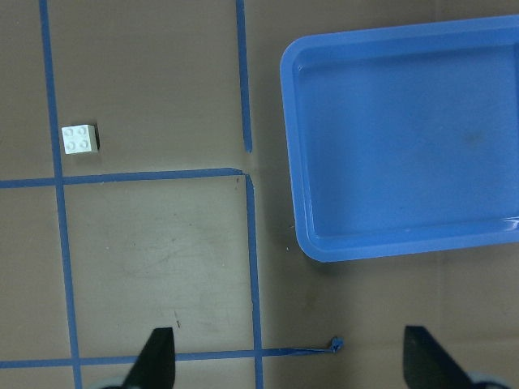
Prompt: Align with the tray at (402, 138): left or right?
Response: right

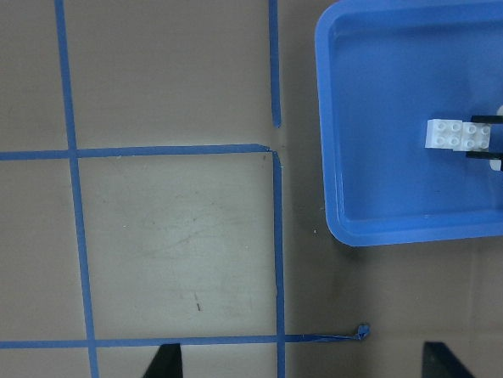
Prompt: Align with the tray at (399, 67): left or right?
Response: right

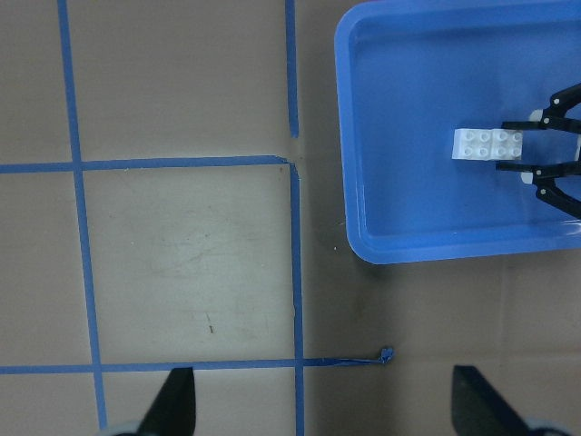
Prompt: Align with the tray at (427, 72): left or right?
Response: right

